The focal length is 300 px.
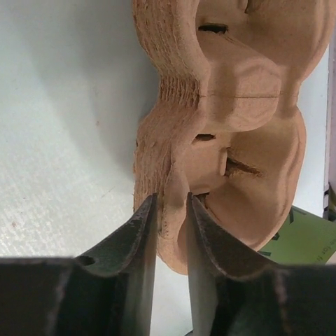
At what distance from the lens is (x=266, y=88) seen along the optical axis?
0.16 m

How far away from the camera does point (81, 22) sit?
6.93 inches

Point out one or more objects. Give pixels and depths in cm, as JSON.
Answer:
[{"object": "brown pulp cup carrier", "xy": [240, 92], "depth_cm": 14.7}]

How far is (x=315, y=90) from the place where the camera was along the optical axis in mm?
295

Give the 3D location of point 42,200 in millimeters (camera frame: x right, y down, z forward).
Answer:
(-83, 21, 202)

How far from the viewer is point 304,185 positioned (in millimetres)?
342

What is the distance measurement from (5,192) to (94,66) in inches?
3.77

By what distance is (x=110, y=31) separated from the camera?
18.5 centimetres

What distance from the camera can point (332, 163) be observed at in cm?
42.7

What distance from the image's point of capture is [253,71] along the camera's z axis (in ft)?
0.49

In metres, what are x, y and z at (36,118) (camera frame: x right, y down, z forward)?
(-0.079, -0.030, 0.183)

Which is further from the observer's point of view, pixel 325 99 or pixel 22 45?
pixel 325 99

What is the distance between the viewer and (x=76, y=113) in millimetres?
193

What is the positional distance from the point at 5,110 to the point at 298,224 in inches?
9.67

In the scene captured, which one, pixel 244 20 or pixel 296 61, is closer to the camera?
pixel 296 61

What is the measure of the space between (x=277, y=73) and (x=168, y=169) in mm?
79

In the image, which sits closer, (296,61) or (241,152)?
(296,61)

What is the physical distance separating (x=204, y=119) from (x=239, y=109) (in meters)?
0.02
